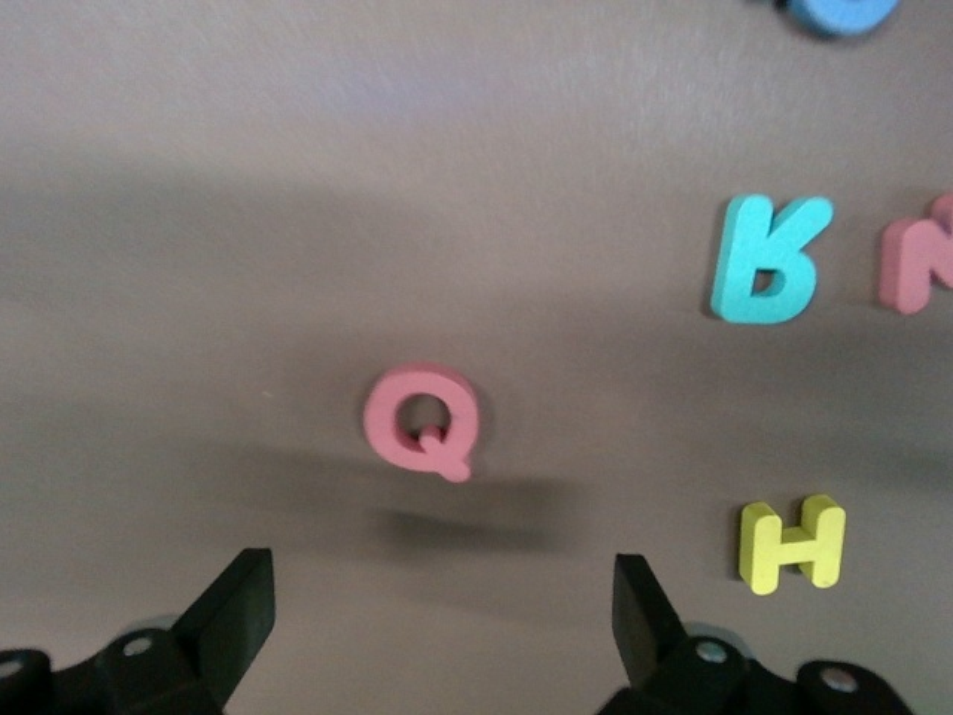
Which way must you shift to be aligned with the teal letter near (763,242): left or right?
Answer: right
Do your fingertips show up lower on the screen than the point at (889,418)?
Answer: yes
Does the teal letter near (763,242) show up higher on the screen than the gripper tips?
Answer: yes
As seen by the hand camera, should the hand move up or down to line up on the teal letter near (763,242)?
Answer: up
